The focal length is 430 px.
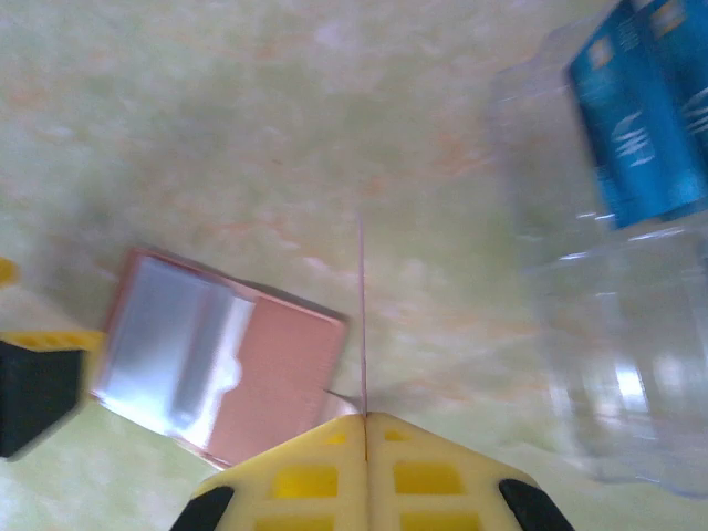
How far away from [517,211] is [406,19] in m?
0.139

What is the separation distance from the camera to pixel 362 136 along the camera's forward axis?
0.263m

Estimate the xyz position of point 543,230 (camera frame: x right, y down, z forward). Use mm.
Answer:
(100, -19, 231)

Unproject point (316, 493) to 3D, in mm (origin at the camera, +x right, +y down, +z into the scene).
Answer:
(-7, 39, 73)

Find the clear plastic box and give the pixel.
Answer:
(620,332)

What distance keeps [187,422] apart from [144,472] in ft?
0.154

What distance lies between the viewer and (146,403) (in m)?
0.274

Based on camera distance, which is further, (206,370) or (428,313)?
(206,370)

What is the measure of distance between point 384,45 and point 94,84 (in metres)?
0.221

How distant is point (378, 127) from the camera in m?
0.261

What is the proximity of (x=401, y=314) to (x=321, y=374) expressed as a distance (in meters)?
0.058

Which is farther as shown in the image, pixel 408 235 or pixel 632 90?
pixel 408 235

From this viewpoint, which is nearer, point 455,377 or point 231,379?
point 455,377

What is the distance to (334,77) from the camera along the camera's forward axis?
272 millimetres

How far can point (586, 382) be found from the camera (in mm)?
217

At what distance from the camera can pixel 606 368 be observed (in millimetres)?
216

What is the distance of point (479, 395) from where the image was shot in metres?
0.229

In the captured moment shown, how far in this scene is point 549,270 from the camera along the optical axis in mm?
228

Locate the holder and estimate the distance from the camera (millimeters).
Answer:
(282, 382), 254 millimeters
